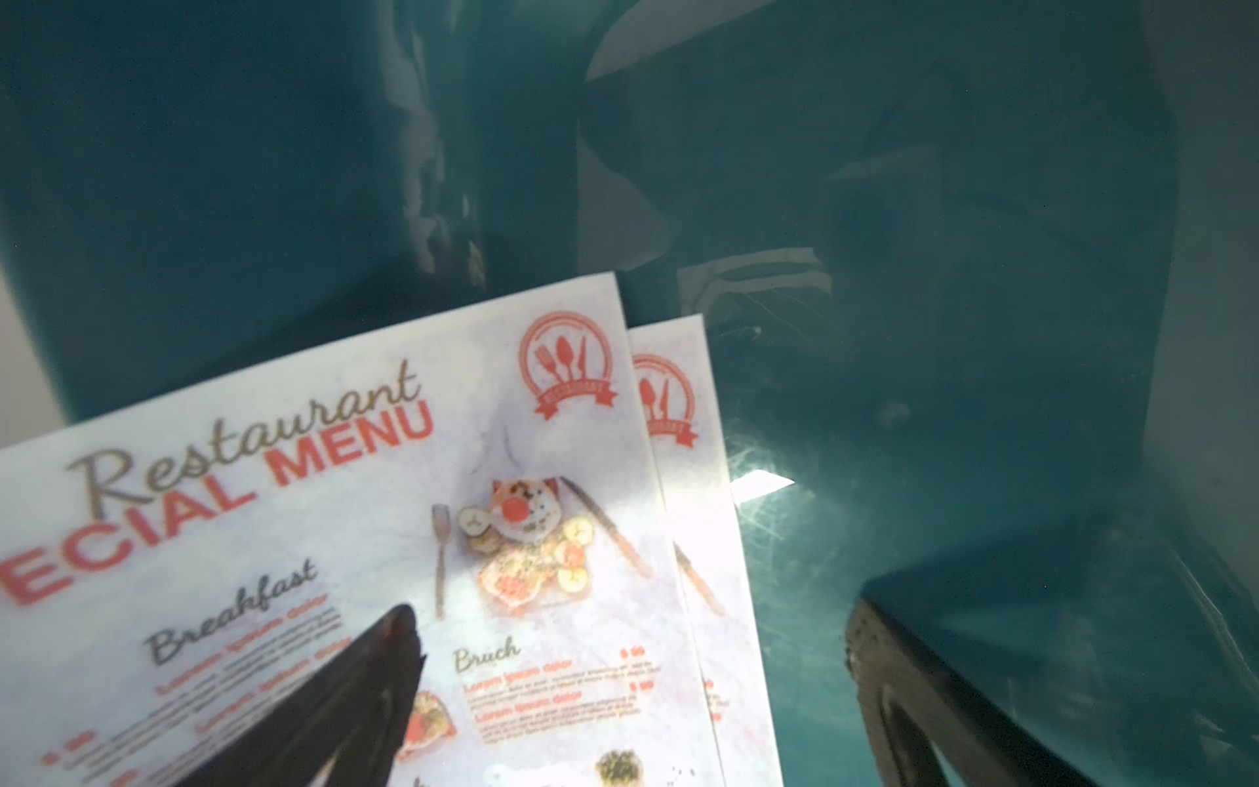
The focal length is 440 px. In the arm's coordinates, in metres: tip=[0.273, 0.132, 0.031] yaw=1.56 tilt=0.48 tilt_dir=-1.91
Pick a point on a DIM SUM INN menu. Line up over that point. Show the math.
DIM SUM INN menu: at (671, 348)
Where the gripper would land: (651, 607)
Error right in the image ≈ -0.001 m
Error up in the image ≈ 0.056 m
Image right, in the arm's axes = (cos(yaw), sin(yaw)) = (cos(1.56), sin(1.56)) = (0.011, 1.000)
Image up, in the arm's axes = (-sin(yaw), cos(yaw)) = (-1.000, 0.011)
Move = error right × image right + error up × image up = -0.001 × (0.011, 1.000) + 0.056 × (-1.000, 0.011) = (-0.056, 0.000) m
New position = tip + move = (0.273, 0.132) + (-0.056, 0.000) = (0.217, 0.132) m
Length of the move = √((-0.056)² + 0.000²) = 0.056 m
Lined up before the move (within 0.02 m)? 0.056 ≥ 0.02, so no
